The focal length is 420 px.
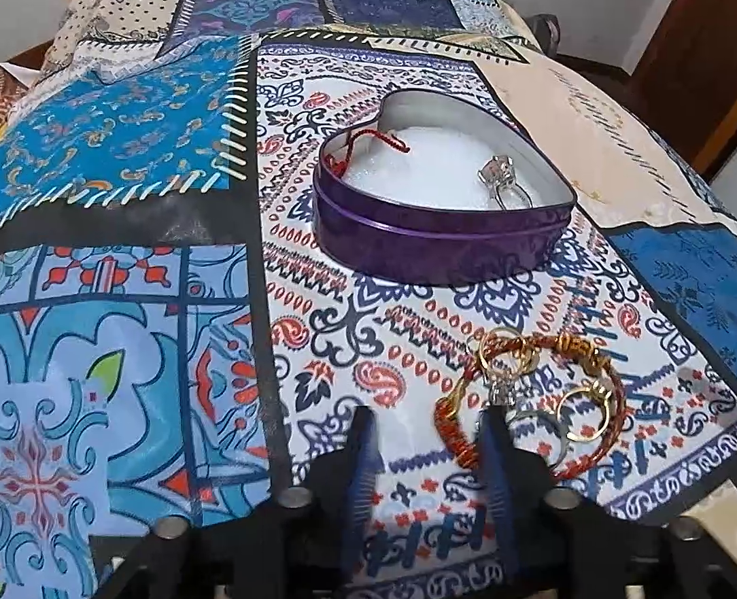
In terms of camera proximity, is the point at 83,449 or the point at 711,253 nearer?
the point at 83,449

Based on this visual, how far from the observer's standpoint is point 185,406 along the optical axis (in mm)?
127

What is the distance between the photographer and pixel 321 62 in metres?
0.25

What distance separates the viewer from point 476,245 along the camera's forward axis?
14.3 cm

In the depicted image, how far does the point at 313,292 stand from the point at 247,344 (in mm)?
31

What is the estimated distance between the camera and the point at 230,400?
13.4 cm

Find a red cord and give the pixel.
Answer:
(338,164)

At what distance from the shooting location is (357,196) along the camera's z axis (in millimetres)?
135

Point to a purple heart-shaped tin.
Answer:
(430, 236)

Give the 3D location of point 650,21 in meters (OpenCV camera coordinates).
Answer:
(1.361, -1.469, 1.414)

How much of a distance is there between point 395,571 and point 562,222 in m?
0.14

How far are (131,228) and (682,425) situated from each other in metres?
0.23

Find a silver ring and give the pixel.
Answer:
[501,182]

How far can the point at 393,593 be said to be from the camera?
88 mm

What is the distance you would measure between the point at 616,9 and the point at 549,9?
15.89 inches

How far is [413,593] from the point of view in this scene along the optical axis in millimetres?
88

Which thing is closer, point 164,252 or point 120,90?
point 164,252

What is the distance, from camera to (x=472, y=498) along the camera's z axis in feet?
0.36

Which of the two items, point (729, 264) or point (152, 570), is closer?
point (152, 570)

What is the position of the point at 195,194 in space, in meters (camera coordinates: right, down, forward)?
(-0.081, -0.048, 0.178)

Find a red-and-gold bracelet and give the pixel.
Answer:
(532, 400)
